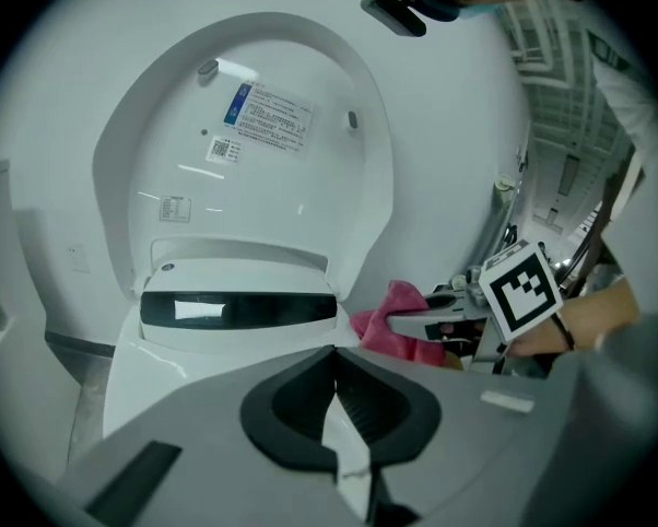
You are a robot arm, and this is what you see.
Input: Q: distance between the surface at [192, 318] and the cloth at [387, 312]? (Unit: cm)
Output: about 25.4 cm
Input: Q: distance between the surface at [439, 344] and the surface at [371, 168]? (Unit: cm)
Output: about 31.9 cm
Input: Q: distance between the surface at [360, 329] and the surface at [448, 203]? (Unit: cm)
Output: about 75.1 cm
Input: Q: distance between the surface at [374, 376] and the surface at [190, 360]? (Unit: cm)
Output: about 22.7 cm
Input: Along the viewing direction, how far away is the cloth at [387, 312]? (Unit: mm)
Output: about 208 mm
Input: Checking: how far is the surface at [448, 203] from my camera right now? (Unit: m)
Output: about 0.644 m
